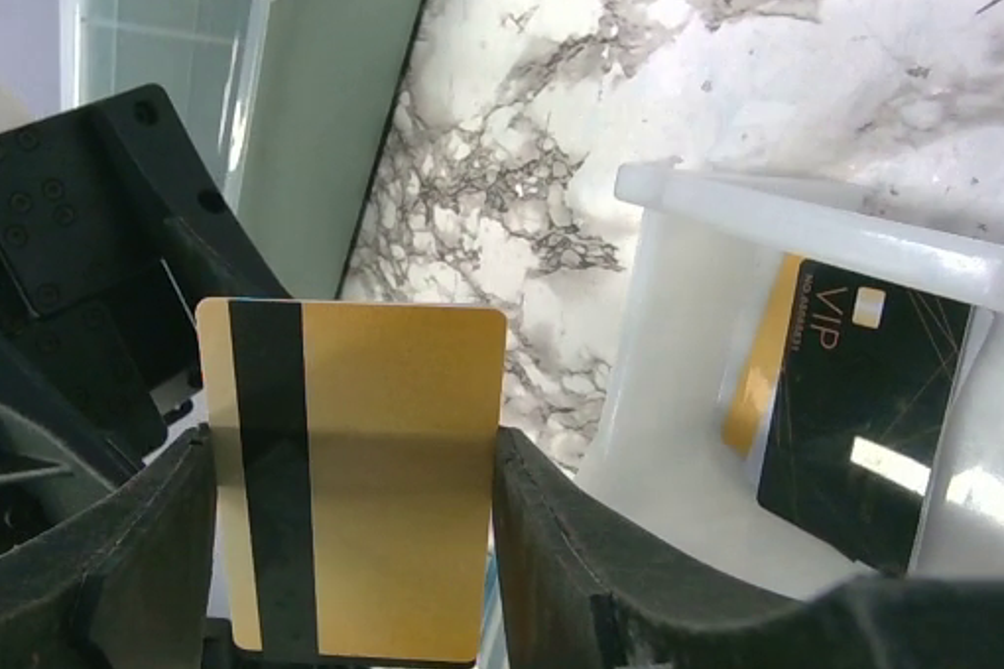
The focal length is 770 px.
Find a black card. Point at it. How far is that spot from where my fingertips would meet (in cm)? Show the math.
Where the fingertips would meet: at (365, 441), depth ≈ 14.9 cm
Black card: at (873, 345), depth ≈ 22.3 cm
Ahead = object depth − fingertip depth = 22.3 − 14.9 = 7.4 cm
Right of the fingertips ≈ 14.5 cm
Down from the fingertips ≈ -1.8 cm
Distance = √(ahead² + right² + down²) = √(7.4² + 14.5² + (-1.8)²) = 16.4 cm
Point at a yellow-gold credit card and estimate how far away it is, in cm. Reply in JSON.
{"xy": [353, 412], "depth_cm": 14.1}
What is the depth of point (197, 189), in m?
0.221
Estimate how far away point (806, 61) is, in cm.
24.8
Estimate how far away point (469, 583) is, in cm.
15.8
